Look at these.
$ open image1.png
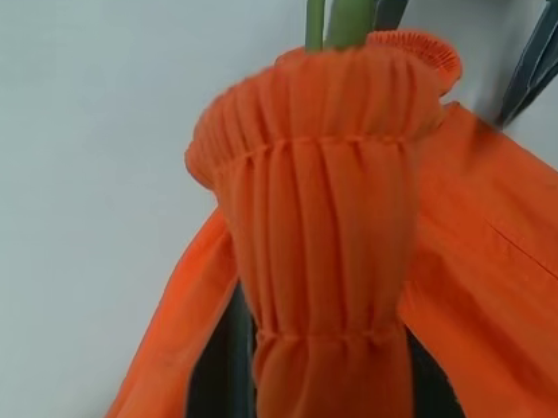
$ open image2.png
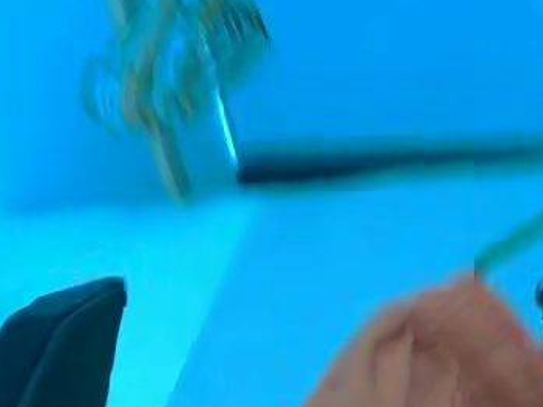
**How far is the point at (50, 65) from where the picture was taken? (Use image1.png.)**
318 mm

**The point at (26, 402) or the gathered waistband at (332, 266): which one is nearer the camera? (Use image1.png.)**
the gathered waistband at (332, 266)

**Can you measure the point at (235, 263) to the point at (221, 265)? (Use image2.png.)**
15 mm

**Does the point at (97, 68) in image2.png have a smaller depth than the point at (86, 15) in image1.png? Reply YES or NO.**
NO

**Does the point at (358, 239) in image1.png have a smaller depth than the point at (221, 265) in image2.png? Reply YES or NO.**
YES

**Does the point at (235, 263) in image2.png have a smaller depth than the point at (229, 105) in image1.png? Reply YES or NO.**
NO

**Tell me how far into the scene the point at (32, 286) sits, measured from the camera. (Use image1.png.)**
239 mm

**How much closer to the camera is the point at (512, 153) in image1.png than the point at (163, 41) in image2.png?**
505 mm

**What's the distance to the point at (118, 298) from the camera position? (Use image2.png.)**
98 mm

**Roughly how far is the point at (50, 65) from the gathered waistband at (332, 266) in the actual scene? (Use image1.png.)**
313 mm

